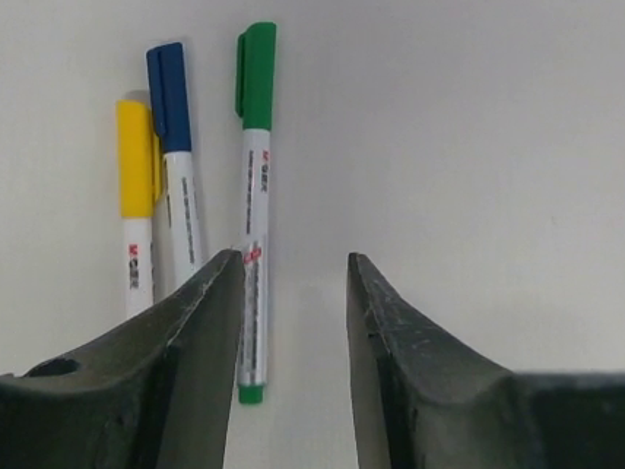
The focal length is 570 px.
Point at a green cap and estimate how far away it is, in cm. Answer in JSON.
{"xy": [256, 43], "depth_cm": 21.6}
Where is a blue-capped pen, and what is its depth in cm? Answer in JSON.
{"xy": [165, 60], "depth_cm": 20.7}
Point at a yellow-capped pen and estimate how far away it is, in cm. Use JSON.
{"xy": [139, 152], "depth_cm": 20.1}
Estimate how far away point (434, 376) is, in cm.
7.5
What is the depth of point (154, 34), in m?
0.217
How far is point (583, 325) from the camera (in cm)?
24.8
